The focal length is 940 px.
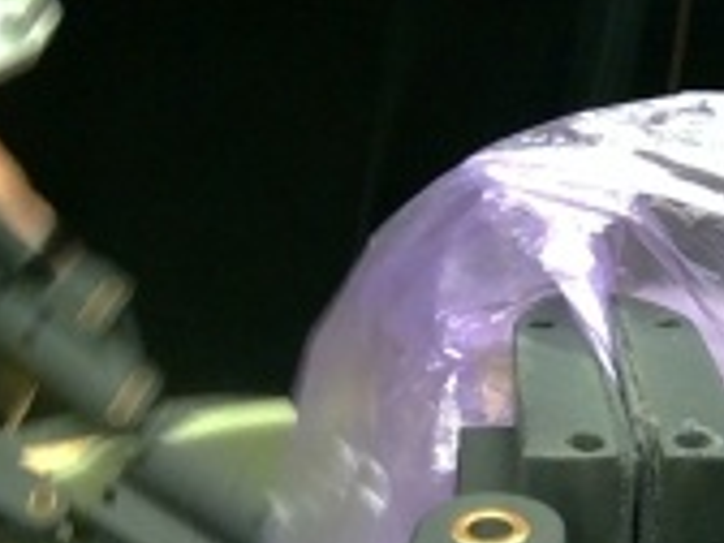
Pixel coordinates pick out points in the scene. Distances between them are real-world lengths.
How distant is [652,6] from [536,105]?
242mm

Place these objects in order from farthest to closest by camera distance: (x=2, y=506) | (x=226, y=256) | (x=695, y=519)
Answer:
(x=226, y=256), (x=2, y=506), (x=695, y=519)

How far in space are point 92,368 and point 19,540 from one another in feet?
0.123

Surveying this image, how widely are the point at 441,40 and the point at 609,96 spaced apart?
0.942ft

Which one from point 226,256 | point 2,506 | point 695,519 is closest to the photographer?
point 695,519

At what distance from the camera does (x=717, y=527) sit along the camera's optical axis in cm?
7.4

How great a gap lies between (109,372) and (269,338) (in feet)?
4.180

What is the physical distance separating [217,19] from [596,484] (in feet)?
4.190

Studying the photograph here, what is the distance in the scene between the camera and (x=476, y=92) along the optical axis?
1488mm

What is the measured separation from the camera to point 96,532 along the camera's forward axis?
0.187m

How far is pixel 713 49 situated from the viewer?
1482mm

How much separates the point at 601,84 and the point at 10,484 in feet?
4.593

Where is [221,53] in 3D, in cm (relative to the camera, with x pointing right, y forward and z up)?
(-17.9, 130.5, 29.0)

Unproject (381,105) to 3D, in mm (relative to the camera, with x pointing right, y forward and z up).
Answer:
(35, 1426, 248)

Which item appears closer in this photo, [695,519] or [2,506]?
[695,519]

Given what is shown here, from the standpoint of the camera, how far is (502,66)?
4.889 ft

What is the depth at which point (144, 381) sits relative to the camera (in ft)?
0.703

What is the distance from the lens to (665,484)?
2.94 inches

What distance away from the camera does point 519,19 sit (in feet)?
4.821

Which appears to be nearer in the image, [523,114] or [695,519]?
[695,519]

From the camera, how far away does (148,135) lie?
1.304 meters

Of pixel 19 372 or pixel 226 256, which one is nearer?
pixel 19 372

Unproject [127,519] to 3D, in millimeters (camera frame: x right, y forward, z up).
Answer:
(-44, 187, -47)
